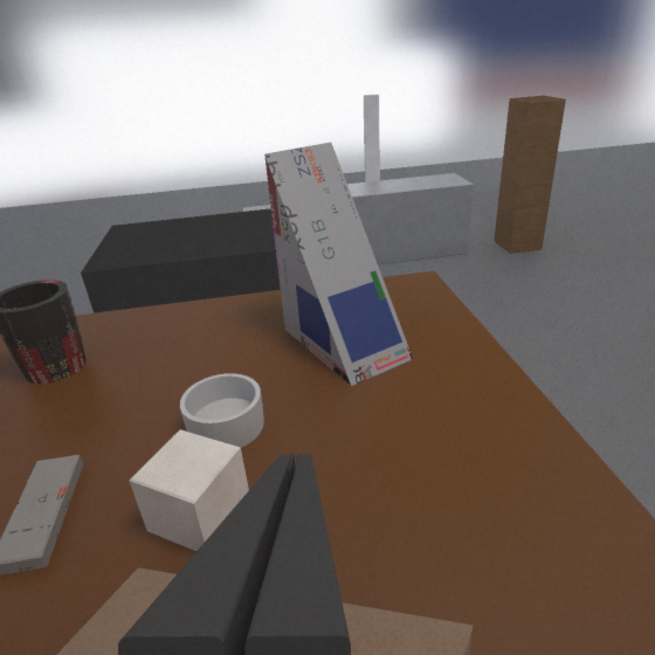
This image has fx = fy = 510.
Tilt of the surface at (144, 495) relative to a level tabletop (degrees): 90
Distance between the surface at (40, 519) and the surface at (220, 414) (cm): 9.5
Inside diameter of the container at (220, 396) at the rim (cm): 3.7
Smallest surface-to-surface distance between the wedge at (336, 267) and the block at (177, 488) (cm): 9.6
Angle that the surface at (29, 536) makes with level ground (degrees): 0
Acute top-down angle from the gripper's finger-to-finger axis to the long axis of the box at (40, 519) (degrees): 81
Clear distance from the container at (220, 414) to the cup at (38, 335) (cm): 10.2
